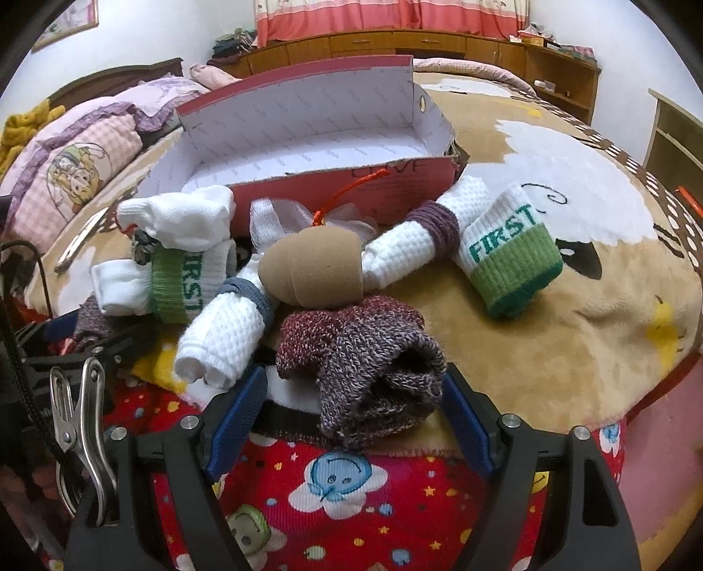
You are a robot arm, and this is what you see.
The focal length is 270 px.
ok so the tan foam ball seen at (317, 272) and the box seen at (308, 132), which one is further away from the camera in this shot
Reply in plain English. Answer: My answer is the box.
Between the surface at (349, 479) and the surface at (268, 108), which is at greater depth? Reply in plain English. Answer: The surface at (268, 108), by depth.
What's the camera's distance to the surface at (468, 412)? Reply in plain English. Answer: About 8.0 centimeters.
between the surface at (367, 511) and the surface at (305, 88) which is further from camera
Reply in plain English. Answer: The surface at (305, 88) sits farther back.
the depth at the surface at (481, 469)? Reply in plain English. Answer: The surface at (481, 469) sits about 6.2 centimeters away.
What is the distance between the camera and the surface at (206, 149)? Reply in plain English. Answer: Roughly 27.0 centimeters.
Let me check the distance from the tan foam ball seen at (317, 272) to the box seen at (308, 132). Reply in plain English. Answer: About 23.3 centimeters apart.
